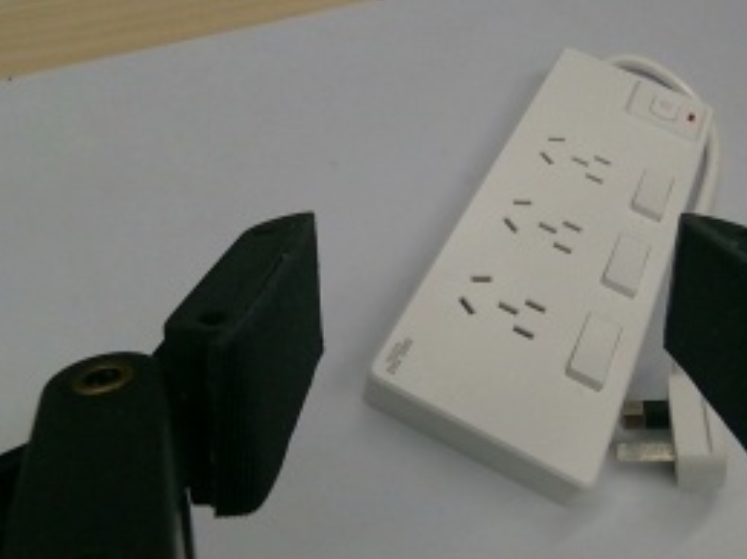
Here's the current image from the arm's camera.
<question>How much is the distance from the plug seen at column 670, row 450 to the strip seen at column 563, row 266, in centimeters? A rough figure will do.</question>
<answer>About 8 centimeters apart.</answer>
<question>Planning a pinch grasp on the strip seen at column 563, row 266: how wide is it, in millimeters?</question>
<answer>I'd put it at 83 millimeters.</answer>
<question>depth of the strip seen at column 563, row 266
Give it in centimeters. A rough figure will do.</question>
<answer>It's 25 centimeters away.</answer>
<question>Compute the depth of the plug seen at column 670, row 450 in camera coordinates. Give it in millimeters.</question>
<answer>Maybe 228 millimeters.</answer>
